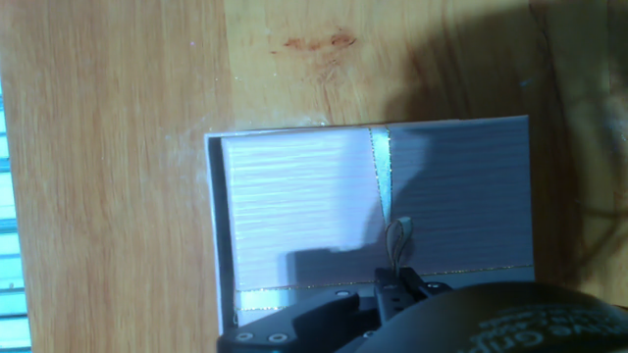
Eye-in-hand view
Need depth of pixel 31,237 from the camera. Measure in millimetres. 327 millimeters.
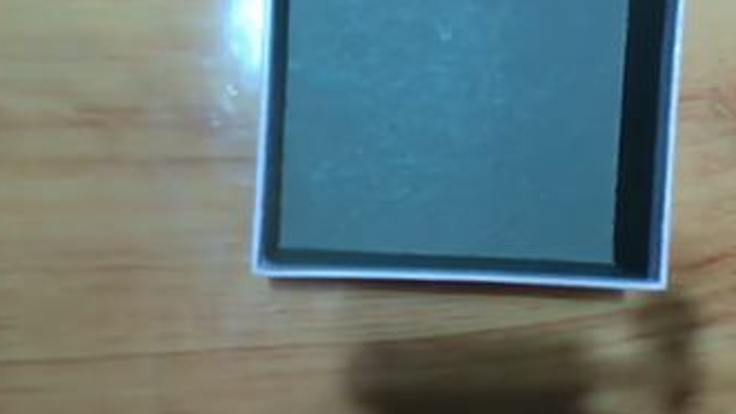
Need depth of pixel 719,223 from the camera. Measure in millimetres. 420 millimeters.
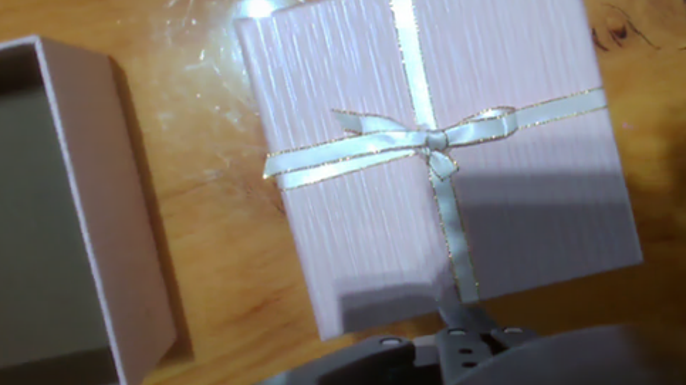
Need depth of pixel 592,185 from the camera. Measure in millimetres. 285 millimeters.
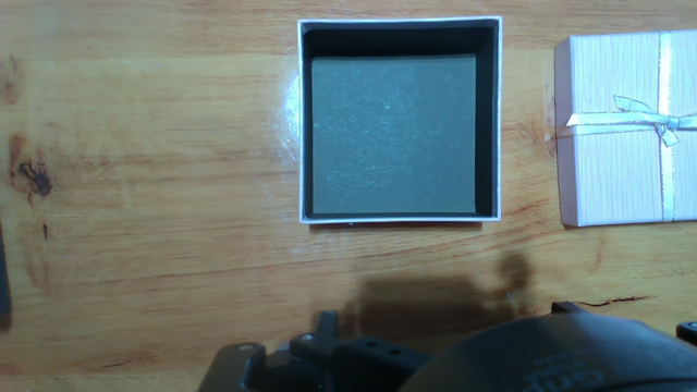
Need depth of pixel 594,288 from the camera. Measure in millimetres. 427 millimeters.
